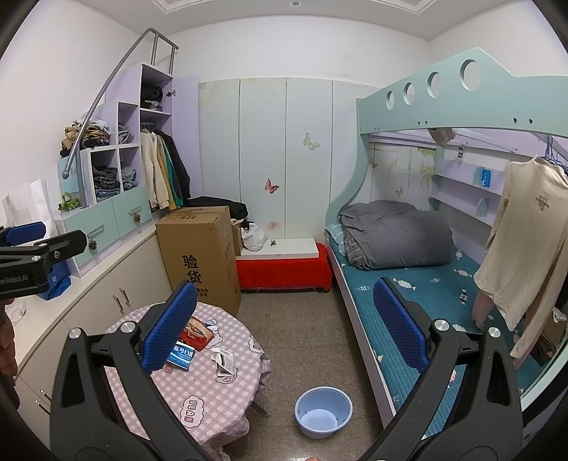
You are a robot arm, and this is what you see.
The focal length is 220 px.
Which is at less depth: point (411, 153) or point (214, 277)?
point (214, 277)

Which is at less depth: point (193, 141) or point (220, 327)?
point (220, 327)

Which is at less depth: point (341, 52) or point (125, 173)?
point (125, 173)

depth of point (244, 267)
I'd say 1.74 m.

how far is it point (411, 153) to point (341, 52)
It's about 1.17 m.

